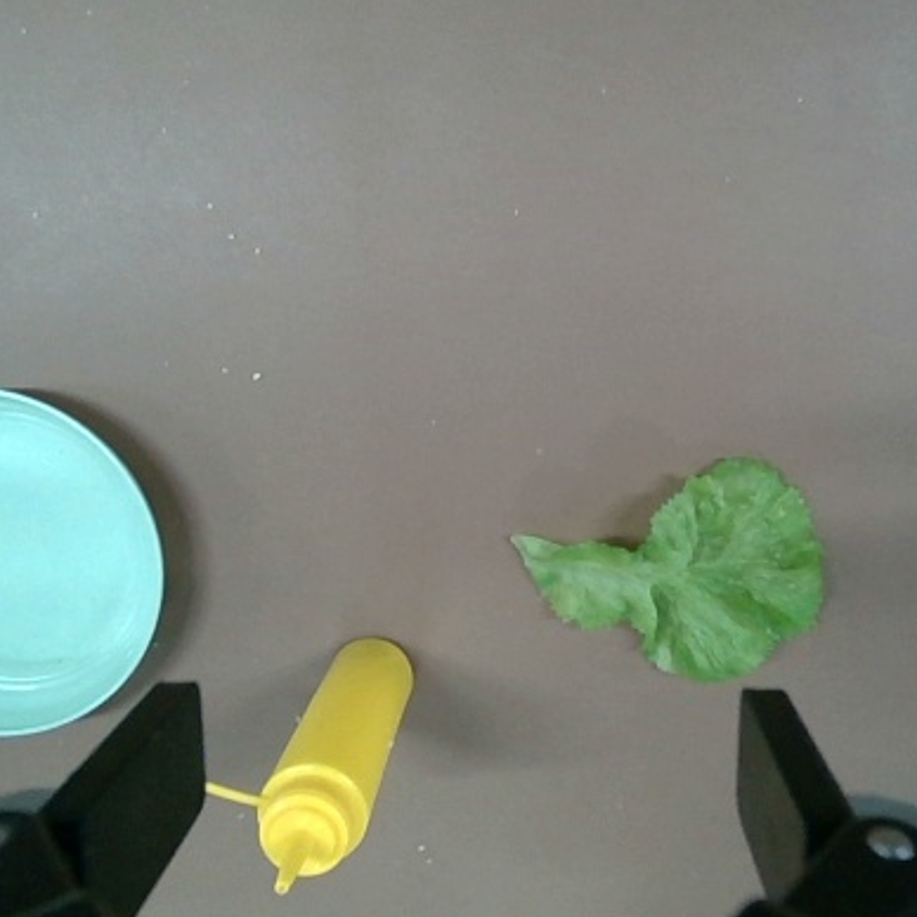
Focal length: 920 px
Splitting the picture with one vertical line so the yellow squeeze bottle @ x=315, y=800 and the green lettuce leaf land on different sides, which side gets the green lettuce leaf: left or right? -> right
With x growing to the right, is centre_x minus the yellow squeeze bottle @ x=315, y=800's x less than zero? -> no
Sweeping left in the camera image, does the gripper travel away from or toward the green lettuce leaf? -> away from
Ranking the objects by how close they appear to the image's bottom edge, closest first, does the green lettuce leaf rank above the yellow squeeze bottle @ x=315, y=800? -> no
